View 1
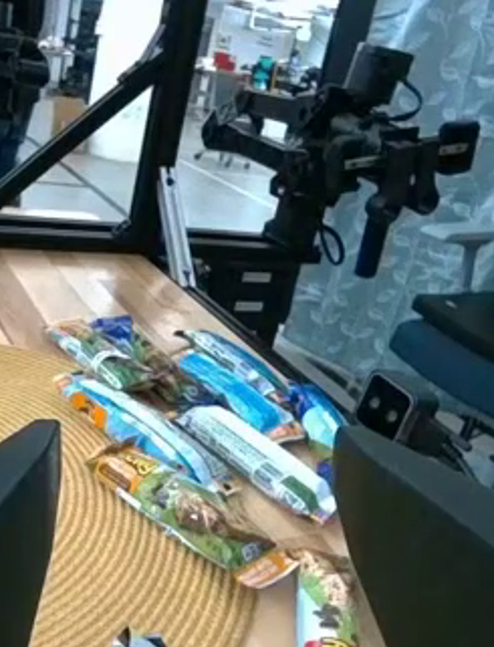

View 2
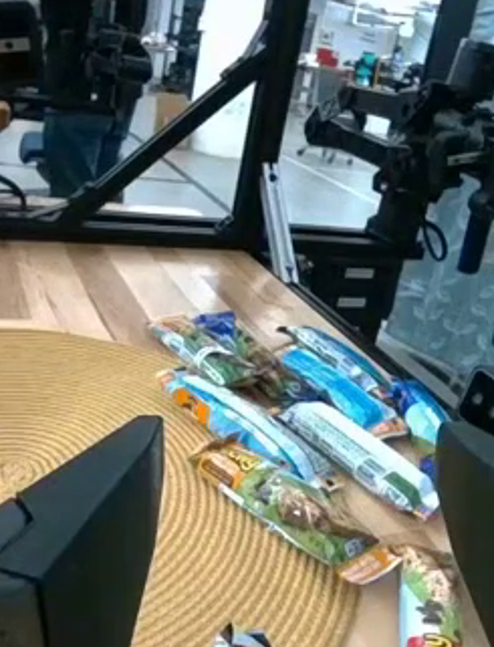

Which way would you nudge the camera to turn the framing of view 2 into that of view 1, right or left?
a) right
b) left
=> a)
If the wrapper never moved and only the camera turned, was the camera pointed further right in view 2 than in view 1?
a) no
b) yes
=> a)
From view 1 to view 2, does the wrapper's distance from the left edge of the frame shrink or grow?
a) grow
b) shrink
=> a)
